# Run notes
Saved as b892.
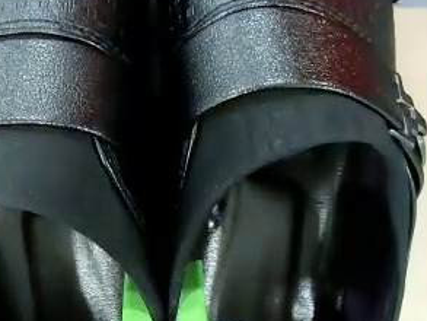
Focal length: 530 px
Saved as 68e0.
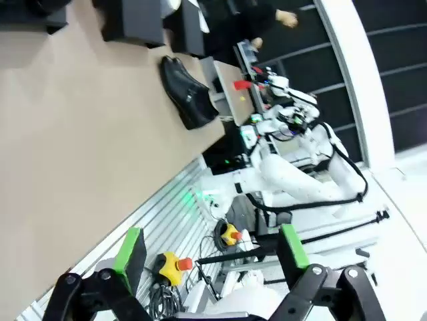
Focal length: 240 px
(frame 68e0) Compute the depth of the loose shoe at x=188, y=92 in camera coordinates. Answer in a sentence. Relative to the camera, the loose shoe at x=188, y=92 sits at a depth of 75.0 cm.
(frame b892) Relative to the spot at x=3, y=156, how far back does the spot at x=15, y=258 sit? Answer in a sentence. Relative to the camera, the spot at x=15, y=258 is deeper than the spot at x=3, y=156 by 3.3 cm.
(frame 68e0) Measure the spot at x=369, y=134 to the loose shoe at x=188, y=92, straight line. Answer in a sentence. The Euclidean distance from the spot at x=369, y=134 to the loose shoe at x=188, y=92 measures 389.9 cm.
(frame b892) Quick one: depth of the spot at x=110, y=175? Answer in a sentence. The estimated depth of the spot at x=110, y=175 from the camera is 11.4 cm.
